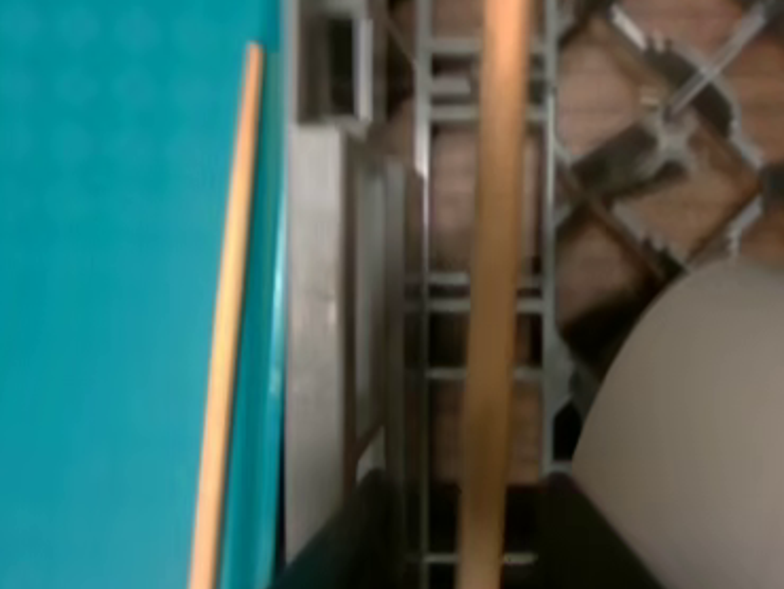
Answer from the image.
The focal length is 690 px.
end effector tip to the teal tray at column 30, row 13 distance - 204 mm
